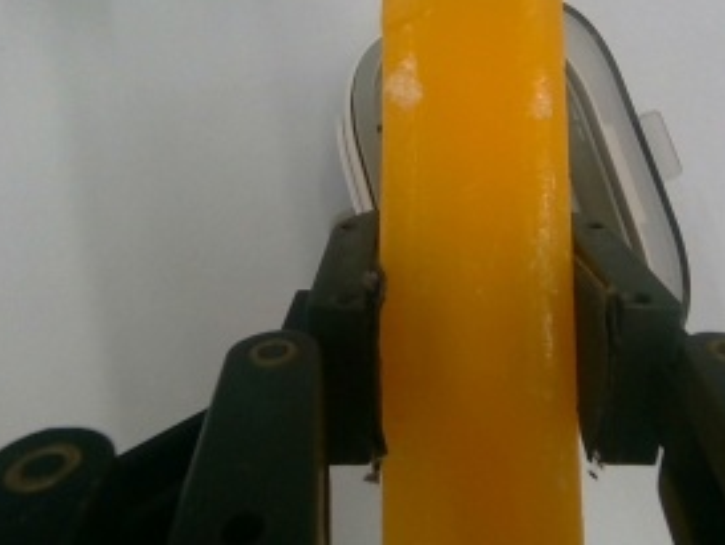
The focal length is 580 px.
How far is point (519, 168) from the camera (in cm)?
8.5
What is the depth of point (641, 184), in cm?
15.3
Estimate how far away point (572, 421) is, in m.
0.083
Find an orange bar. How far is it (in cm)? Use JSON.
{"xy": [479, 479], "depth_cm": 8.1}
